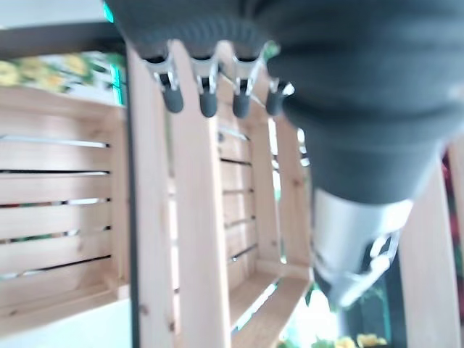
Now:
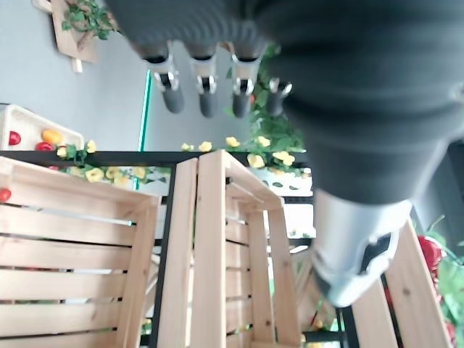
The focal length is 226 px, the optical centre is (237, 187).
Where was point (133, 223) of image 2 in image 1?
[106, 145]
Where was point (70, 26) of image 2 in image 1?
out of view
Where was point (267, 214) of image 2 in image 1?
[274, 125]
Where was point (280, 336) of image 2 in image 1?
[289, 254]
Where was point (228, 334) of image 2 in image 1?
[230, 259]
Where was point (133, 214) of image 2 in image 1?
[103, 133]
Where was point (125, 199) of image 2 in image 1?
[85, 114]
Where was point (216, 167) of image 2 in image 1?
hidden
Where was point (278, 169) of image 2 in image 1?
hidden
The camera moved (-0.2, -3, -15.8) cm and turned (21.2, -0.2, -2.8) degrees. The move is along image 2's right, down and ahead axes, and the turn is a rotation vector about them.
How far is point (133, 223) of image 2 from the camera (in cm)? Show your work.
Same point in image 1: (106, 145)
Lens distortion: small
Without the rotation = (106, 145) rotated by (-21.2, 0.2, 2.8) degrees = (108, 223)
Parallax in x = 108 - 133 = -25 px
Pixels from centre = 108 - 237 = -129 px
Depth = (focal length · move right - pixels from centre · move ahead) / parallax = (226 · (-0.2) - (-129) · (-15.8)) / (-25) = (-45.2 - 2038.2) / (-25) = -2083.4 / (-25) = 83.3 cm
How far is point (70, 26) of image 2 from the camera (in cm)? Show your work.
Same point in image 1: out of view, so can't triangulate
Depth ≈ 139.3 cm
